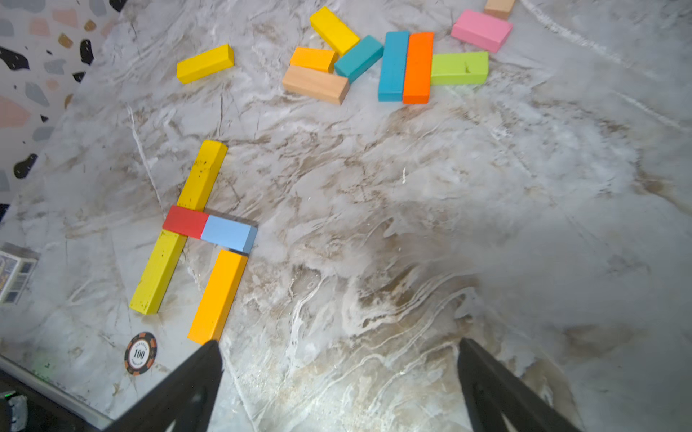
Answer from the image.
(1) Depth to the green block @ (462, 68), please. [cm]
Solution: 27.4 cm
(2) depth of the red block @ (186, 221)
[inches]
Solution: 11.5 in
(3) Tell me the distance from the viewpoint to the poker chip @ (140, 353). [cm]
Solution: 27.1 cm
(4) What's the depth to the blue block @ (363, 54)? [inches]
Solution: 12.2 in
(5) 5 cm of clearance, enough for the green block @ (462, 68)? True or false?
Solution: True
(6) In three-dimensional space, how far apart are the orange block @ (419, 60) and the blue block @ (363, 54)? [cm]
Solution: 7.0 cm
